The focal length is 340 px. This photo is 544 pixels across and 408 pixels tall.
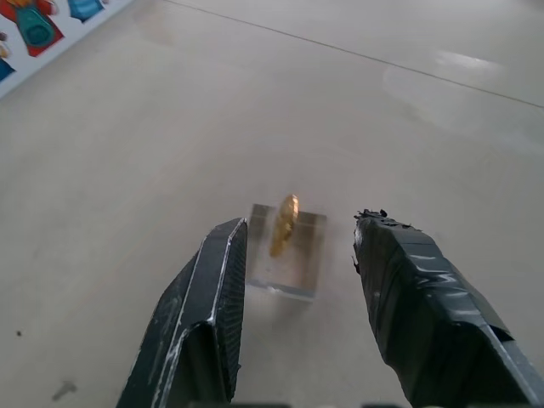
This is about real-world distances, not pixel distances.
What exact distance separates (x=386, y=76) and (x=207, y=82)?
0.322 ft

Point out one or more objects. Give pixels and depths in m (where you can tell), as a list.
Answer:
- small clear block (289, 266)
- gold coin (285, 224): 0.136 m

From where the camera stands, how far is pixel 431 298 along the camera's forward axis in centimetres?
6.1

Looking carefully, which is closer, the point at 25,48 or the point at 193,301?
the point at 193,301

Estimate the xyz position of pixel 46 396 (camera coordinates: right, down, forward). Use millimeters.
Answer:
(-75, 65, 112)

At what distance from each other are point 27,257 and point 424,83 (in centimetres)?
20.8

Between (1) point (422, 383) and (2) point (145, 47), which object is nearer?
(1) point (422, 383)

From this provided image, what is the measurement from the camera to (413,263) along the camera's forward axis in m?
0.068

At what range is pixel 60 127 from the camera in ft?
0.562

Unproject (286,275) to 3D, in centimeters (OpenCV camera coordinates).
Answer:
(0.8, 2.7, 12.7)

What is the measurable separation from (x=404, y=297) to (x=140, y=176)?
0.415ft

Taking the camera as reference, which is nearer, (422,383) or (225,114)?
(422,383)

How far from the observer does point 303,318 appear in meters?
0.118

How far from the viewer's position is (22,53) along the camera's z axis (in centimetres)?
18.5

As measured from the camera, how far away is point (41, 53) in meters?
0.192

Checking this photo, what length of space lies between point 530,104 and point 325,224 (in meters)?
0.130

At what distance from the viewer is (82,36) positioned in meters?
0.205

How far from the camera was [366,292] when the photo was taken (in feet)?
0.303
